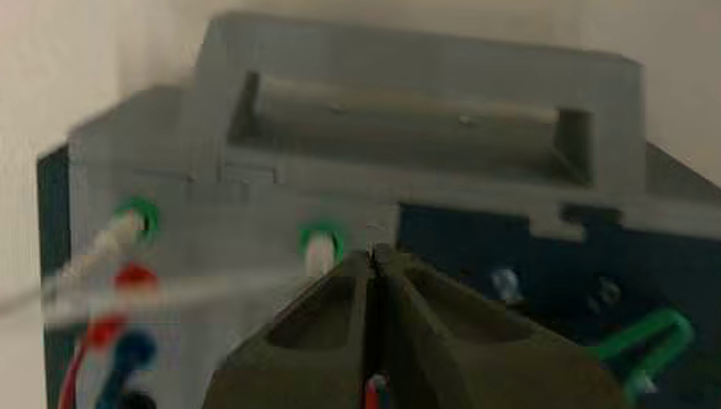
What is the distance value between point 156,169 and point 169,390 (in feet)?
0.253

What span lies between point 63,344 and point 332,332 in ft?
0.482

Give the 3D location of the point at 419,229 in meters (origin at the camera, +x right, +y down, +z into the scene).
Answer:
(0.017, 0.007, 0.186)

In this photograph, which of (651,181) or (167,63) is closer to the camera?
(651,181)

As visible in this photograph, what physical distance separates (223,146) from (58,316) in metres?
0.082

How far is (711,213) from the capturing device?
7.14 inches

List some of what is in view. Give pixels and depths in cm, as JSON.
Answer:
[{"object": "green socket", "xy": [323, 242], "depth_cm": 18.2}]

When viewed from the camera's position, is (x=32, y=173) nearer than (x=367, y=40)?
No

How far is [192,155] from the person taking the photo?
0.591ft

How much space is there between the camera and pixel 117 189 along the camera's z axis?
18.5 centimetres

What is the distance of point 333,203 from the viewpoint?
0.184 meters

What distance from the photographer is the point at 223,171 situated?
18.2cm

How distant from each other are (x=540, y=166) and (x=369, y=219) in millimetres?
56

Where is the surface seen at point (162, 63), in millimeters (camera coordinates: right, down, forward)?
(-83, -59, 258)

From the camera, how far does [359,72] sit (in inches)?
6.70

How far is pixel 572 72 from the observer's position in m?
0.169

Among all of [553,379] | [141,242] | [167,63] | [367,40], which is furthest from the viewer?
[167,63]

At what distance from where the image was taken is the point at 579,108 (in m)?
0.172
